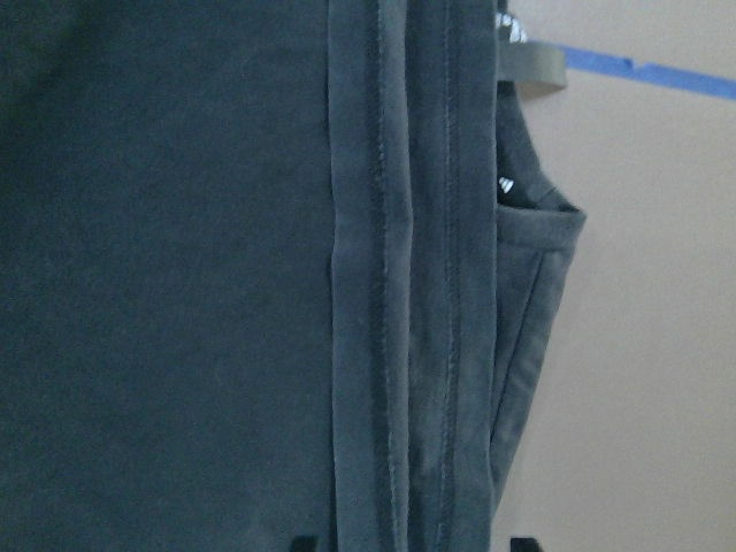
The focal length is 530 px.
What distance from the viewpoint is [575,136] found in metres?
0.241

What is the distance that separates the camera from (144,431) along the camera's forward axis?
0.203 meters

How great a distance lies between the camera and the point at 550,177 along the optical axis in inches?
9.37

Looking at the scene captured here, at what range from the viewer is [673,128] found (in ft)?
0.816

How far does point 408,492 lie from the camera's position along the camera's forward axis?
216 millimetres

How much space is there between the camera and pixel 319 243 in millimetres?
213

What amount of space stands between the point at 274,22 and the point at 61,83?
0.086m

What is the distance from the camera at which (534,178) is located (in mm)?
231

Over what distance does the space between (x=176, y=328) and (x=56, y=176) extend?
2.89 inches

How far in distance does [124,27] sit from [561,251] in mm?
197

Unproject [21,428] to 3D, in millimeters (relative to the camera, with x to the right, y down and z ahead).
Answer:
(-130, 58, 198)

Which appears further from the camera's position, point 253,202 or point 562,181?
point 562,181

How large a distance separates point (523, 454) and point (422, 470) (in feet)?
0.152

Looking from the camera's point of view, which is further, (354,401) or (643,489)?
(643,489)

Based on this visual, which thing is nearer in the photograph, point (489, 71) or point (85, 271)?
point (85, 271)

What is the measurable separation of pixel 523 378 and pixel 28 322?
19.8 cm

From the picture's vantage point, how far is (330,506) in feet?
0.693

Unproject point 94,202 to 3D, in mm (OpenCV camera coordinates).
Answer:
(-105, -27, 204)

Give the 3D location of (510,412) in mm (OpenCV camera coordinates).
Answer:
(60, 59, 227)

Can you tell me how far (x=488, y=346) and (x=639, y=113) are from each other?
0.132 m

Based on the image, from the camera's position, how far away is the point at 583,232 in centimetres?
23.9
